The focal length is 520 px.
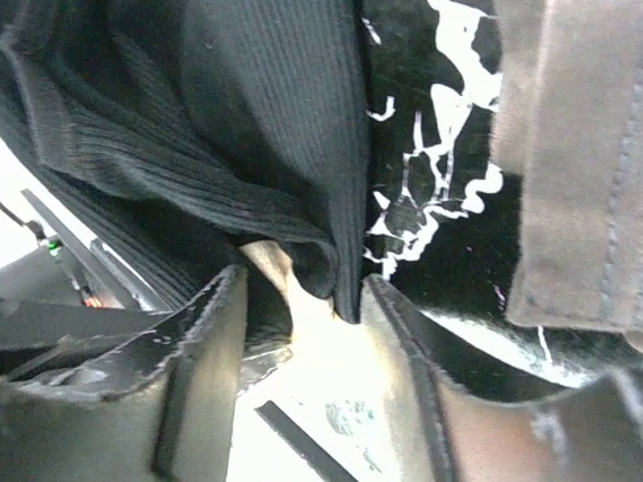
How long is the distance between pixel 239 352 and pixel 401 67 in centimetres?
8.2

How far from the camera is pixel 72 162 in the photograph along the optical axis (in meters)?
0.134

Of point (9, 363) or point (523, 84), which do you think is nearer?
point (523, 84)

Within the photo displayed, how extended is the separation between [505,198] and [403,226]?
0.102 feet

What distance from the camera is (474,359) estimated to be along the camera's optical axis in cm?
8.6

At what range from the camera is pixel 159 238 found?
15.0cm

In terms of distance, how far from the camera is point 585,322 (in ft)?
0.254

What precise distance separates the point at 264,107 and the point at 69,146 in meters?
0.053

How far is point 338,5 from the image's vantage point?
0.107 meters

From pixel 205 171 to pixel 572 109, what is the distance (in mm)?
95

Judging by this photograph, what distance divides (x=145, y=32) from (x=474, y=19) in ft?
0.305

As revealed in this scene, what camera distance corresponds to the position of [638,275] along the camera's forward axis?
70 mm

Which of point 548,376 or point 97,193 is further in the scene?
point 97,193

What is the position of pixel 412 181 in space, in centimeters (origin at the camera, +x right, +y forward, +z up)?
(2.2, 12.3, 1.4)

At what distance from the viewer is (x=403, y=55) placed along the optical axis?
0.355 feet

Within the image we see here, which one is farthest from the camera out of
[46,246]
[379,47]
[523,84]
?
[46,246]

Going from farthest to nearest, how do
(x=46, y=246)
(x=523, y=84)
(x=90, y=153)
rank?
(x=46, y=246) > (x=90, y=153) > (x=523, y=84)

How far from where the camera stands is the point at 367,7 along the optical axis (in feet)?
0.357

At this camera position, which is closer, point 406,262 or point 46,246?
point 406,262

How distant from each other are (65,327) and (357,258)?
8.0 cm

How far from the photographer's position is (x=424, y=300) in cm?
14.0

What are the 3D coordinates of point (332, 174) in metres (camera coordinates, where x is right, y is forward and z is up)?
(0.003, 0.128, 0.017)

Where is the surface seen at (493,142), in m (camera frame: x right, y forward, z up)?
(0.026, 0.079, 0.015)
